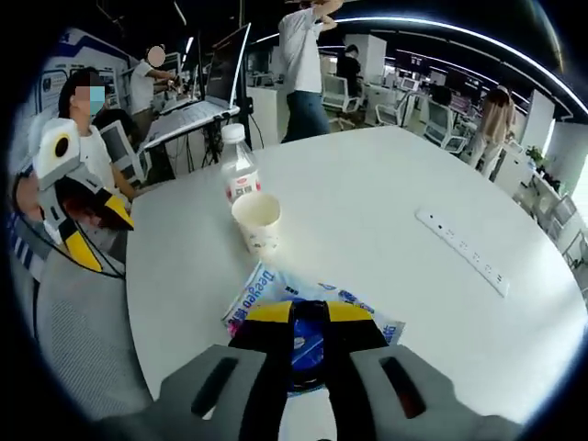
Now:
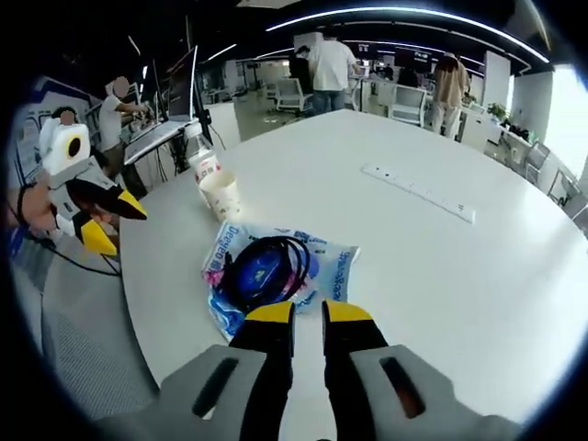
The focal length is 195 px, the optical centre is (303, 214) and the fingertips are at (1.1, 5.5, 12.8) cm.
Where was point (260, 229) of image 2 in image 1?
[300, 280]
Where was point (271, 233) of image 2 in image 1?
[313, 290]
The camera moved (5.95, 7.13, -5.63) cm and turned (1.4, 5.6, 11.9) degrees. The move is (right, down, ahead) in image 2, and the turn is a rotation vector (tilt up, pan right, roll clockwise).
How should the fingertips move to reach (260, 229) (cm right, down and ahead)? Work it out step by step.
In image 1: (300, 280)
Lens distortion: small
Without the rotation = (300, 280) rotated by (-1.4, -5.6, -11.9) degrees = (295, 287)
Disparity in y = 287 - 229 = 58 px
Pixels from centre = 287 - 214 = 73 px
Depth = (focal length · move down - pixels from centre · move ahead) / disparity = (195 · 7.13 - 73 · (-5.63)) / 58 = (1390.35 - (-410.99)) / 58 = 1801.34 / 58 = 31.1 cm
Right of the camera ≈ -7.0 cm
Down from the camera ≈ 2.4 cm
Offset = (right, down, depth) - fingertips = (-7.0, 2.4, 31.1) - (1.1, 5.5, 12.8) = (-8.1, -3.1, 18.3) cm
Between the fingers? no
